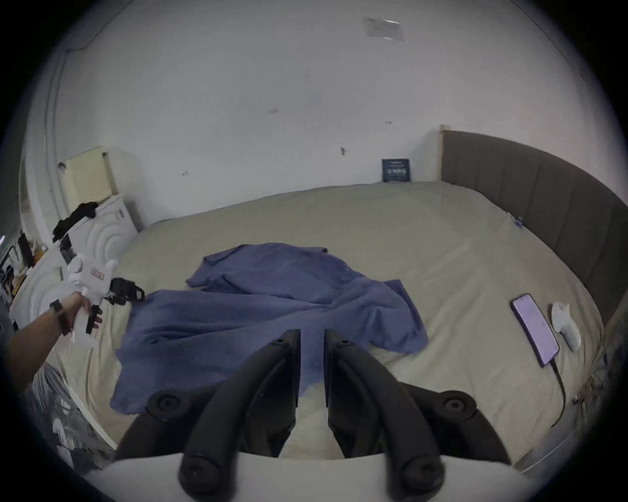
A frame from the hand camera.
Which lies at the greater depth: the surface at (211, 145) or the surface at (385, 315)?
The surface at (211, 145).

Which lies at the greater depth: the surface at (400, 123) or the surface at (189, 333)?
The surface at (400, 123).

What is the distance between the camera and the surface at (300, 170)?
37.8 in from the camera.

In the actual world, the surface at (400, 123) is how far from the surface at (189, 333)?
About 48.2 in, straight-line.

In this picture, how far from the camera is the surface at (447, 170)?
The surface at (447, 170) sits about 30.5 in away.

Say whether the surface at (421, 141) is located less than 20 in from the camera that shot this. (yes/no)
No

